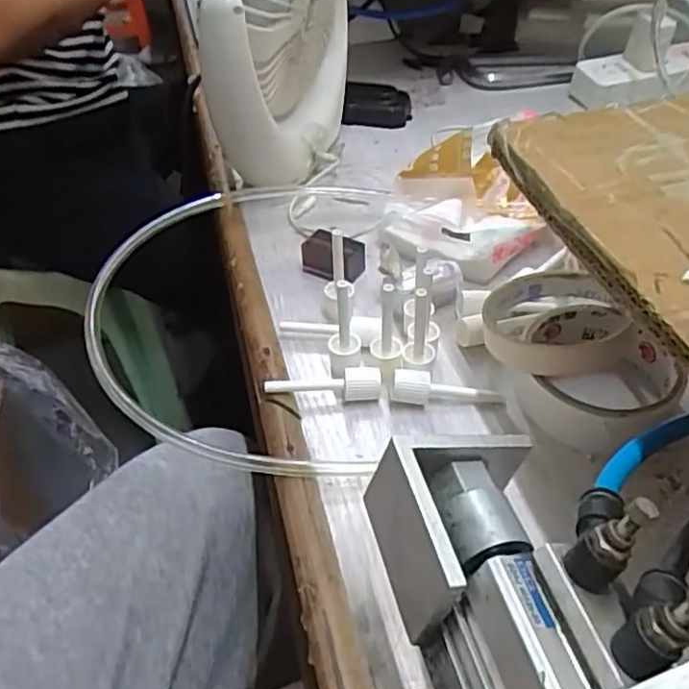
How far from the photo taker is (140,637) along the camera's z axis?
0.367m

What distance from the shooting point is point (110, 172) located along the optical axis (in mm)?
929

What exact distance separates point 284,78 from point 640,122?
291mm

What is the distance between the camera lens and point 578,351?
1.149ft

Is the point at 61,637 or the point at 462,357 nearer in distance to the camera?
the point at 61,637

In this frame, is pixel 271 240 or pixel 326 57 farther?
pixel 326 57

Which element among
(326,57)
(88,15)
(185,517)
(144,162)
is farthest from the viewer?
(144,162)

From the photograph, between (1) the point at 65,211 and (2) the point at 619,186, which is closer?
(2) the point at 619,186

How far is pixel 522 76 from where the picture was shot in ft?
2.289

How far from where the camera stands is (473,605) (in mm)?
211

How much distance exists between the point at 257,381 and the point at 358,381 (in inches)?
2.38

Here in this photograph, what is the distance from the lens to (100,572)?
377 mm

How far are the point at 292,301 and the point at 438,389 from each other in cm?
12.9

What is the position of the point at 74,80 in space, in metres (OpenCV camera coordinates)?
(-0.347, -0.340, 0.866)

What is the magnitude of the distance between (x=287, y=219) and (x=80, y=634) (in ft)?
1.022

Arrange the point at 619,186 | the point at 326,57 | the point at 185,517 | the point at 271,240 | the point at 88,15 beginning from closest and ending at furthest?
the point at 619,186 < the point at 185,517 < the point at 271,240 < the point at 326,57 < the point at 88,15

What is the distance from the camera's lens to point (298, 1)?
476mm

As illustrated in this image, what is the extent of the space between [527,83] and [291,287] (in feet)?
1.303

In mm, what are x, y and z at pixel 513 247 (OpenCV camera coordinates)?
(117, -67, 461)

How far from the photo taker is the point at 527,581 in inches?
8.05

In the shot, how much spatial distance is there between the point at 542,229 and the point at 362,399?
0.626 feet

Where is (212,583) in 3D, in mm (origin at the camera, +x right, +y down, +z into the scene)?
(-75, 137, 396)

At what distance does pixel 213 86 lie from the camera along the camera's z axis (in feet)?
1.696
